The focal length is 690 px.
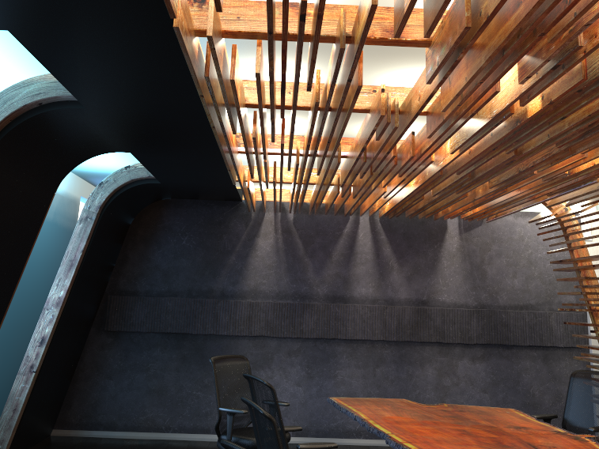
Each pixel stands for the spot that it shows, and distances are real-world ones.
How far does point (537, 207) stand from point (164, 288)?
6492 millimetres

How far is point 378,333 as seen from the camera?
31.4 feet

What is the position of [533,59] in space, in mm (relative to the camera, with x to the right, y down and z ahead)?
(1164, -812, 3353)

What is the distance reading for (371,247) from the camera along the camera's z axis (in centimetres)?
972

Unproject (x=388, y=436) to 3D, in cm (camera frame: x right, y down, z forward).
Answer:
(66, 155, 545)

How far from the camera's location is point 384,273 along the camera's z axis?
968 cm

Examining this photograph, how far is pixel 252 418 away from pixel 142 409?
560 centimetres

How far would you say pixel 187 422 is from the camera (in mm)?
9414

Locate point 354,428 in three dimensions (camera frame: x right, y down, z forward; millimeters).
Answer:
(716, 2584, 9472)

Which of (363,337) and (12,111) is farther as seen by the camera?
(363,337)

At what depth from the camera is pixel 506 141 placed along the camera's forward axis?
489cm

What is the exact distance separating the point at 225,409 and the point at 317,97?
11.6 ft

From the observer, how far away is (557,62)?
3.24 m

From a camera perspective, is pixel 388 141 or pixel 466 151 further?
pixel 466 151

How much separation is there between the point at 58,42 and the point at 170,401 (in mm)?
6706

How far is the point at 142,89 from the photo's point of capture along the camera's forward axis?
14.3 feet

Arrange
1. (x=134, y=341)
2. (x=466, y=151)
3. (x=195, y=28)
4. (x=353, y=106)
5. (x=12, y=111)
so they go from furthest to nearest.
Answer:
(x=134, y=341)
(x=466, y=151)
(x=12, y=111)
(x=353, y=106)
(x=195, y=28)

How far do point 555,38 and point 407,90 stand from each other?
1.96 meters

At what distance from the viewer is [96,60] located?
3819 mm

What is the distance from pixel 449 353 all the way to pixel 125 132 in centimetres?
580

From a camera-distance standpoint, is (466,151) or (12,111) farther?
(466,151)

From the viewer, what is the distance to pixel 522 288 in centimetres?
972

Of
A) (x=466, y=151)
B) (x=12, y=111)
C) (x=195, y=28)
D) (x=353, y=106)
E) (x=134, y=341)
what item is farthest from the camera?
(x=134, y=341)
